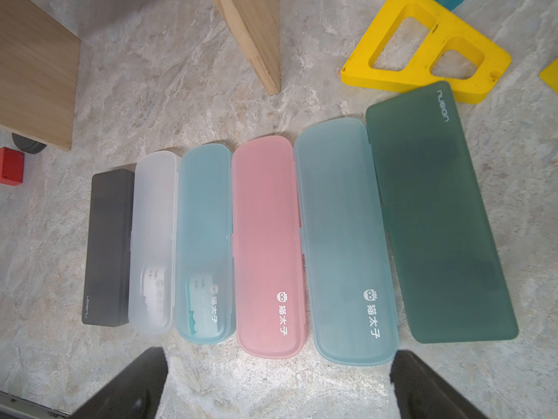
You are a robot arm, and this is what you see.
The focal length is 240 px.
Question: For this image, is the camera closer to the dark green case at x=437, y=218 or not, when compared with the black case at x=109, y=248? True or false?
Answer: true

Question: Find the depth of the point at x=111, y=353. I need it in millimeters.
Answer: Around 329 millimeters.

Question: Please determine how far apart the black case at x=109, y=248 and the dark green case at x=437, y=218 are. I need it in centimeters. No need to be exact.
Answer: About 39 centimeters, straight-line.

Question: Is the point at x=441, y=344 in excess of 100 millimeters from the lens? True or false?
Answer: true

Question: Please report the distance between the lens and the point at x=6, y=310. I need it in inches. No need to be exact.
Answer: Maybe 17 inches.

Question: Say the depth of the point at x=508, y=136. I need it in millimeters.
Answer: That's 209 millimeters.

